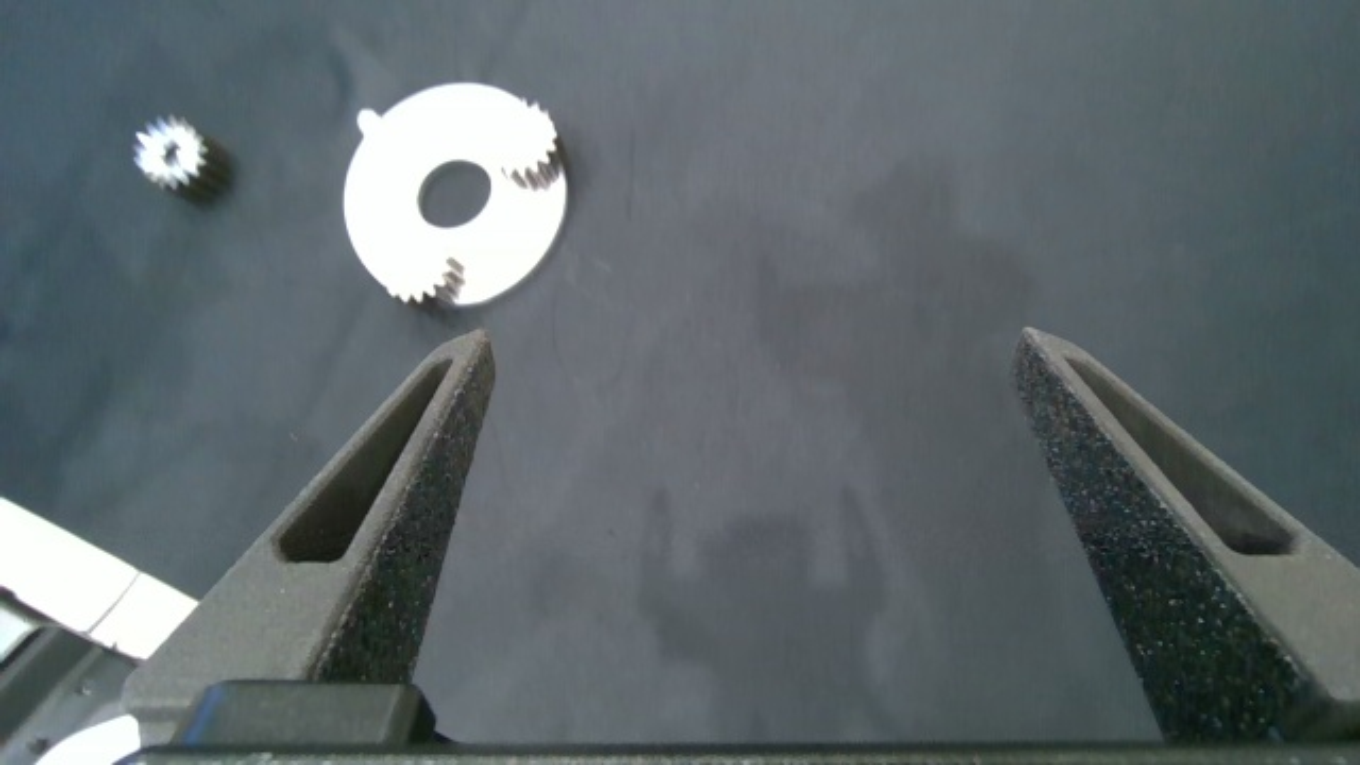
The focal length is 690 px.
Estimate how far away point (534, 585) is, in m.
0.39
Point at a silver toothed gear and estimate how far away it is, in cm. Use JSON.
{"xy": [181, 160], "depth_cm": 42.2}
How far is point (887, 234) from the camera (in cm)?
39.8
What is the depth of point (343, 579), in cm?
7.5
